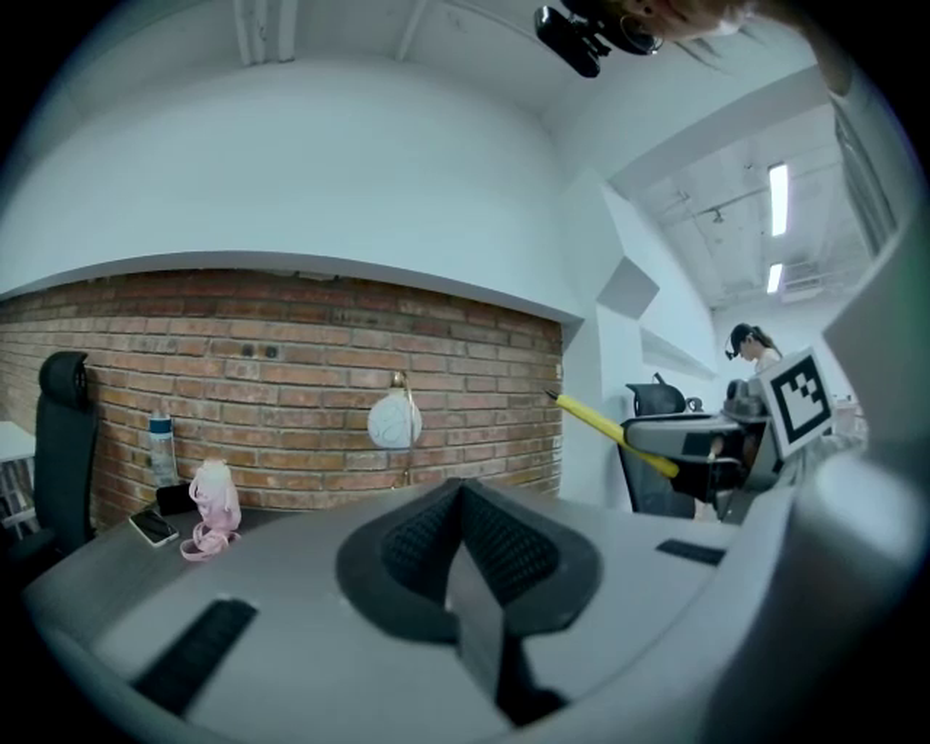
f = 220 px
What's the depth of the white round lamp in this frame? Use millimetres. Relative to the camera, the white round lamp sits at a depth of 469 mm.
